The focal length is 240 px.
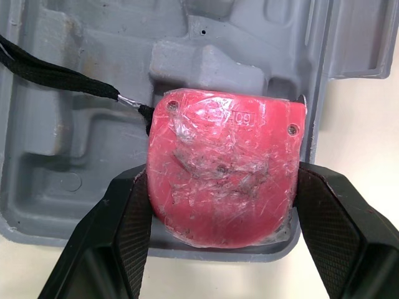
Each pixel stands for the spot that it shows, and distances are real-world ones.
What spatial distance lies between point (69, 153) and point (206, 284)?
88 mm

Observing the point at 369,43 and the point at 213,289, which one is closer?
the point at 369,43

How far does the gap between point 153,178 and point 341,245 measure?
60mm

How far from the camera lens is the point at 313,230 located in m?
0.08

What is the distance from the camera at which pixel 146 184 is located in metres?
0.09

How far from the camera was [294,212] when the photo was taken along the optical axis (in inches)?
3.92

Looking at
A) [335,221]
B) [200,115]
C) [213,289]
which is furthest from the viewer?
[213,289]

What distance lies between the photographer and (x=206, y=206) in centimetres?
8.4

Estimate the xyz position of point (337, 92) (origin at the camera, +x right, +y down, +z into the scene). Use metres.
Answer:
(0.072, -0.030, 0.127)

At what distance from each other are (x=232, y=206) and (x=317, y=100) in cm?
5.9

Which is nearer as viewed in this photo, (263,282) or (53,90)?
(53,90)

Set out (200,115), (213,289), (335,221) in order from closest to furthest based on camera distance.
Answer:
(335,221), (200,115), (213,289)

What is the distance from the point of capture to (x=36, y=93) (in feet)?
0.29

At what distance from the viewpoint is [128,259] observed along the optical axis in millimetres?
65

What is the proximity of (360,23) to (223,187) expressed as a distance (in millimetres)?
88

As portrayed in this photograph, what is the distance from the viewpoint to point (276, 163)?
87 millimetres

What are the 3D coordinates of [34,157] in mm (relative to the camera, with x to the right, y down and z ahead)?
(-64, 3, 94)

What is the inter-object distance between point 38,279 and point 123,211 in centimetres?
7.4

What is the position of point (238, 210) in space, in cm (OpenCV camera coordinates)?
(1.3, 2.1, 8.4)

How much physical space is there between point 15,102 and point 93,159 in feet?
0.11

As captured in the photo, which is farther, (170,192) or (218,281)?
(218,281)

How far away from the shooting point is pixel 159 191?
0.08 meters
